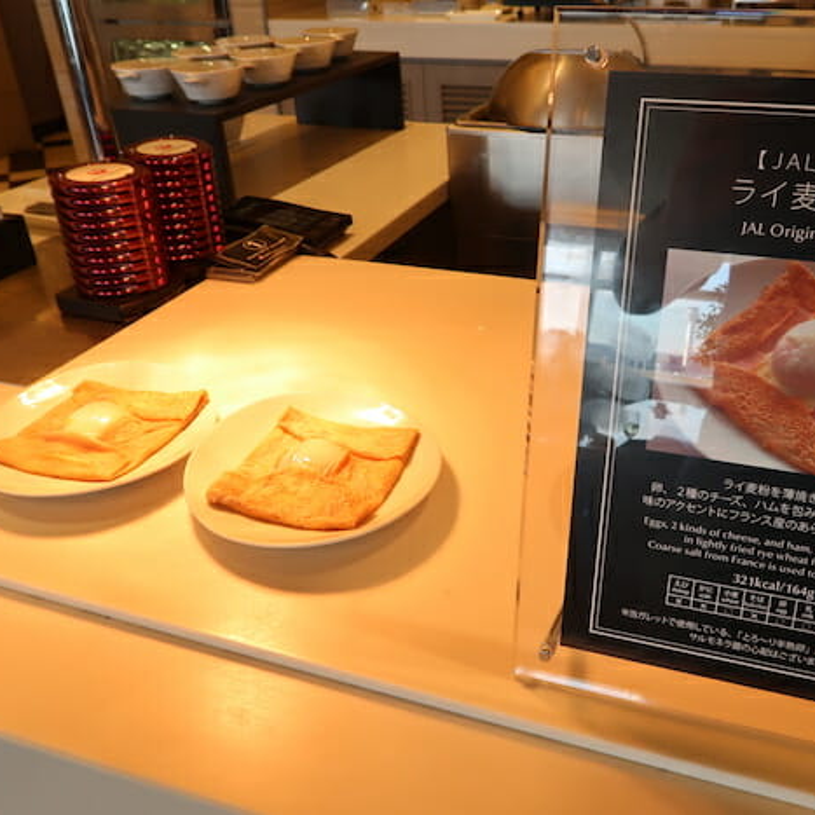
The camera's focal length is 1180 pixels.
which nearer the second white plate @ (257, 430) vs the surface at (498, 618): the surface at (498, 618)
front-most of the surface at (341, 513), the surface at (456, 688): the surface at (456, 688)
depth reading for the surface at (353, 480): 76.0 centimeters
